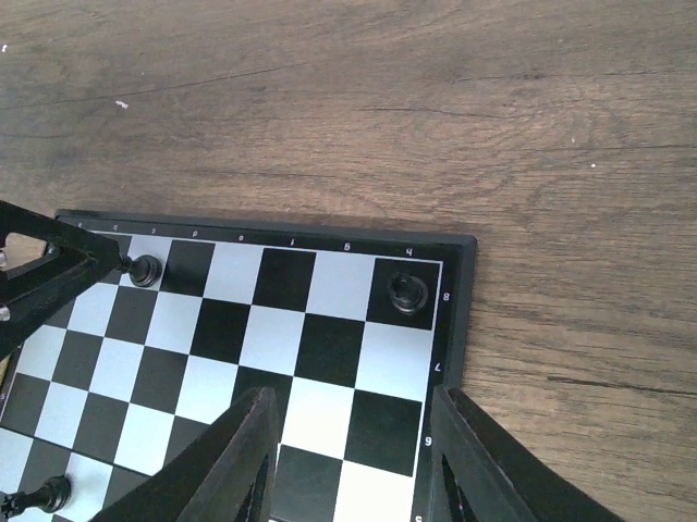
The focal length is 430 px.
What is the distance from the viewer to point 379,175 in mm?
239

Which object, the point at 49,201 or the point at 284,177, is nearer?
the point at 284,177

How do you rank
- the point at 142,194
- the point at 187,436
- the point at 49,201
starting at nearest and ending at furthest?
the point at 187,436, the point at 142,194, the point at 49,201

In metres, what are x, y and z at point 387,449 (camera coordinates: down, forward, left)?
(0.083, 0.185, -0.018)

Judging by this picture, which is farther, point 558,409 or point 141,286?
point 141,286

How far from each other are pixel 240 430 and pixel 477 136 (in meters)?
0.203

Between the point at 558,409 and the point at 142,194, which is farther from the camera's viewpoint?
the point at 142,194

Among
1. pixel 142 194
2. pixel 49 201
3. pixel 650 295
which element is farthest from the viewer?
pixel 49 201

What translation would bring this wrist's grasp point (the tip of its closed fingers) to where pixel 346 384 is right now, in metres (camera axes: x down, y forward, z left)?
(0.023, 0.103, 0.001)

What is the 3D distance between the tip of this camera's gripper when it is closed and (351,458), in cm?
10.8

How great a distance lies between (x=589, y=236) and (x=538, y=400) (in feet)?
0.261

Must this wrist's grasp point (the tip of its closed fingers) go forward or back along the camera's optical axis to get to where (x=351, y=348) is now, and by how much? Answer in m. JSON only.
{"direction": "forward", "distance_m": 0.107}

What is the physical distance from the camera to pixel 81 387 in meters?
0.246

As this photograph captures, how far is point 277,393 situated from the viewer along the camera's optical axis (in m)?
0.207

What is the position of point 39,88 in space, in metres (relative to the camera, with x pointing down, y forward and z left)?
(-0.149, 0.363, 0.265)

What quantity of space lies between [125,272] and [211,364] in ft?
0.234

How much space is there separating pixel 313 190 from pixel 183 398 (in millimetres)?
135

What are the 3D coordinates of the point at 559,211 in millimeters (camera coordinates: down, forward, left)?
(-24, 204, -103)

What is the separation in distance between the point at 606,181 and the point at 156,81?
30.9 cm

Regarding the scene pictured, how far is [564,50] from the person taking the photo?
22.4 centimetres

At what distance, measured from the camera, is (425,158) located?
23.3cm

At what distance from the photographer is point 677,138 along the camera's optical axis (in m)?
0.196

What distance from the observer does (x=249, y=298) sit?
22.6 cm

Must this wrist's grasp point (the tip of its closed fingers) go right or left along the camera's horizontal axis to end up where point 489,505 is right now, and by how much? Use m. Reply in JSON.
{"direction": "right", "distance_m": 0.019}

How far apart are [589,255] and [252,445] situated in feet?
0.589

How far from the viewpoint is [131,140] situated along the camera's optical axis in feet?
1.018

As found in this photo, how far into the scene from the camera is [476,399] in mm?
194
